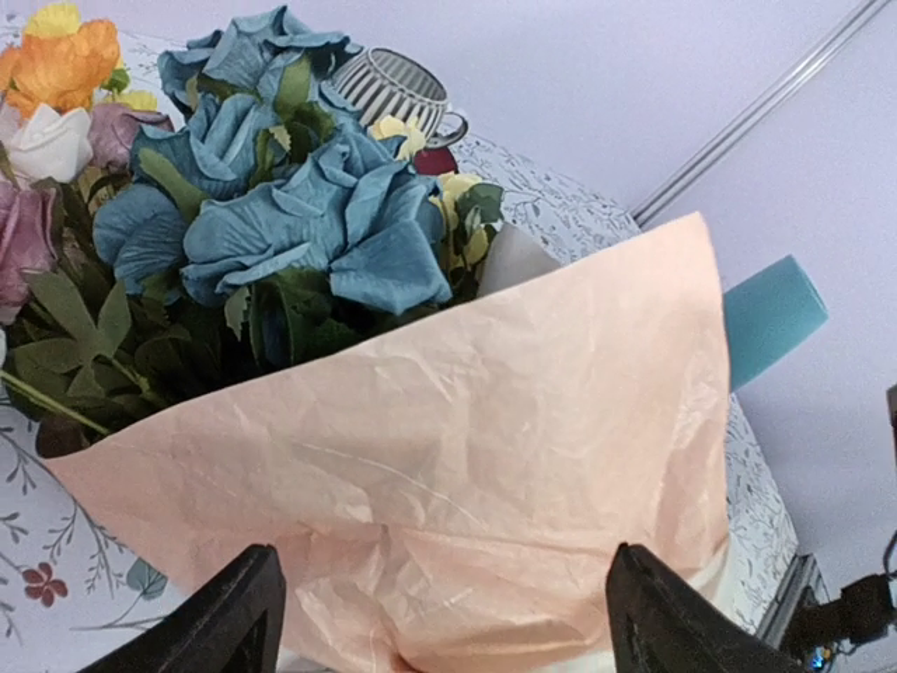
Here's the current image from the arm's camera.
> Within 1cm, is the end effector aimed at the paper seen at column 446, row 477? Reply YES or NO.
NO.
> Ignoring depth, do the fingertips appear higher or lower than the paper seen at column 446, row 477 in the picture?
In the picture, the fingertips appear lower than the paper seen at column 446, row 477.
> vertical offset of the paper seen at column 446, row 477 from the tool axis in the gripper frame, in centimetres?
Move the gripper 2.5cm down.
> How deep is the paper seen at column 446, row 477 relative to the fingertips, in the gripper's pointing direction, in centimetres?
5.7cm more.
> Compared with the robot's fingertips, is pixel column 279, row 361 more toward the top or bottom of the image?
Pixel column 279, row 361 is nearer the top of the image than the robot's fingertips.
